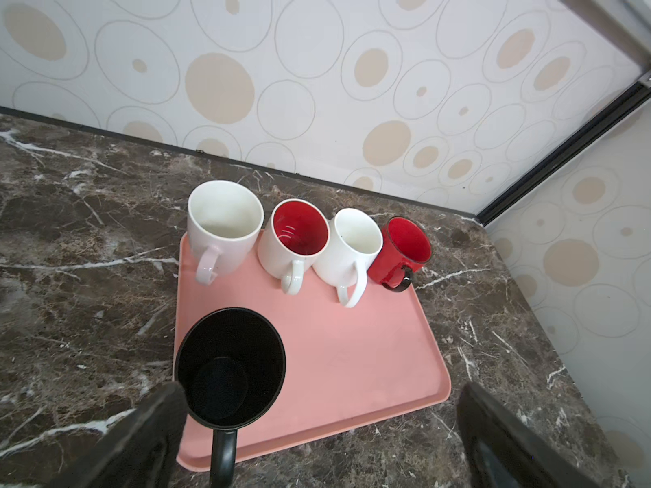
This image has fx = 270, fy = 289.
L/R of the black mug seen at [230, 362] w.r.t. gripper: left
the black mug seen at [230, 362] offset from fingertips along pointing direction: 159 mm
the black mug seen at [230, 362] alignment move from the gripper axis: left: 99 mm; down: 161 mm
